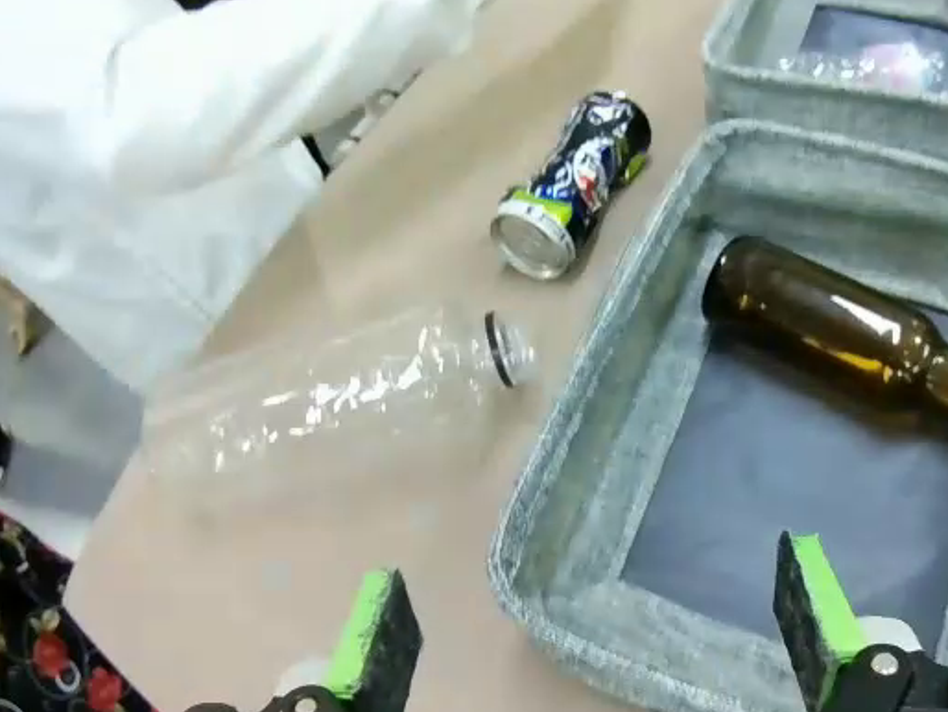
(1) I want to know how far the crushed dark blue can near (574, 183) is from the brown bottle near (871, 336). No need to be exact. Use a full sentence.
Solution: The Euclidean distance from the crushed dark blue can near (574, 183) to the brown bottle near (871, 336) measures 20cm.
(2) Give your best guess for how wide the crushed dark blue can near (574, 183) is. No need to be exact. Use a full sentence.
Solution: Width-wise, the crushed dark blue can near (574, 183) comes in at 5cm.
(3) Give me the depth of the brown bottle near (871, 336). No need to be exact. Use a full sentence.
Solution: From where the picture was taken, the brown bottle near (871, 336) is about 30cm away.
